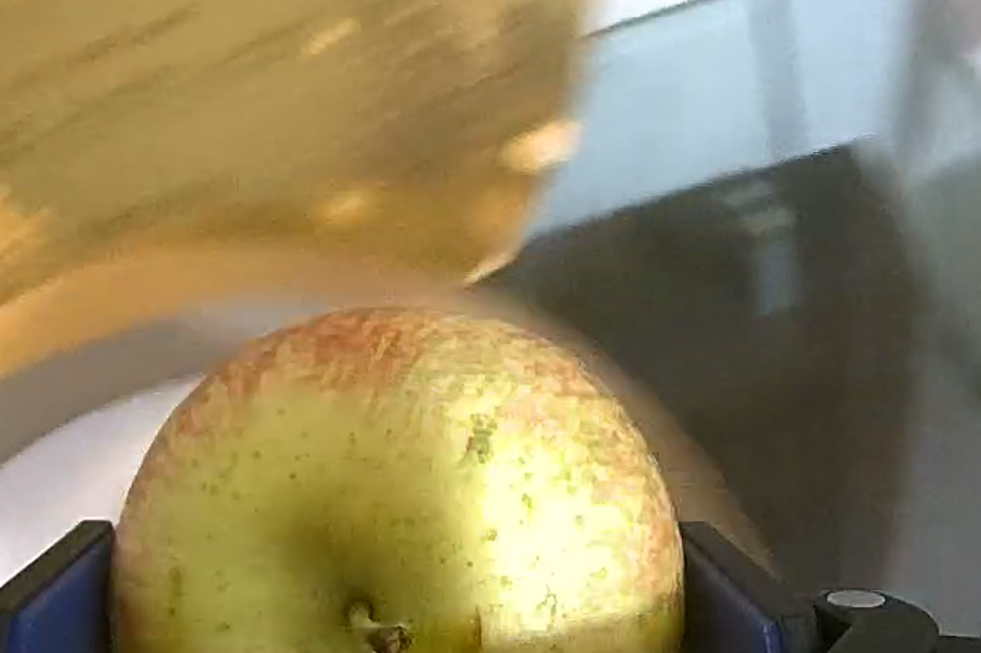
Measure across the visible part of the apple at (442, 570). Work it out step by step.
Real size ≈ 6.3 cm
Endpoints: (113, 570), (680, 570)
Size in pixels = 680 − 113 = 567 px
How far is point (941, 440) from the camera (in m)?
0.332
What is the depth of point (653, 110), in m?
0.439
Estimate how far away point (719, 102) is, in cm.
43.1
